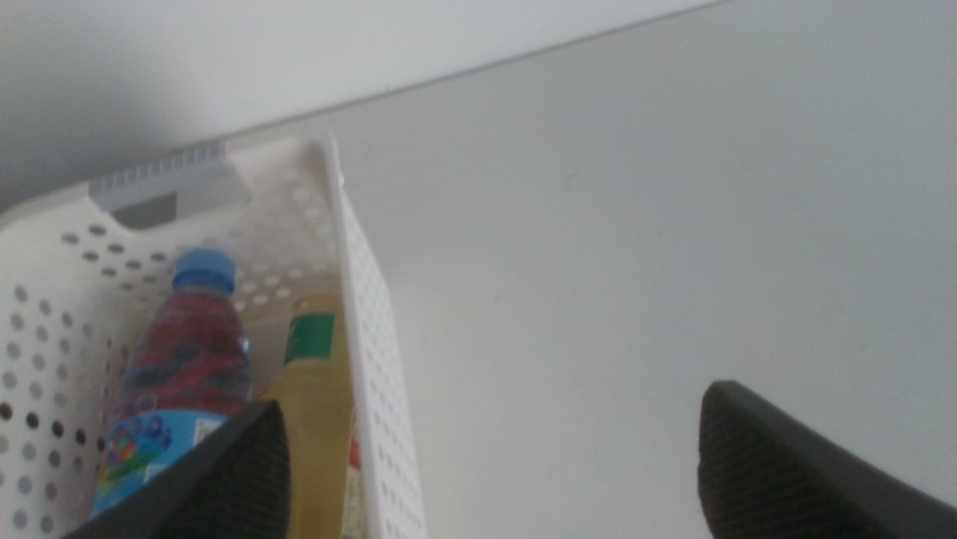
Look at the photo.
Along the viewing direction, how far away is the pale-yellow drink bottle near (313, 412) (inches)? Number only.
Answer: 13.2
The pale-yellow drink bottle near (313, 412) sits on which side of the fingers, left or right?
Answer: left
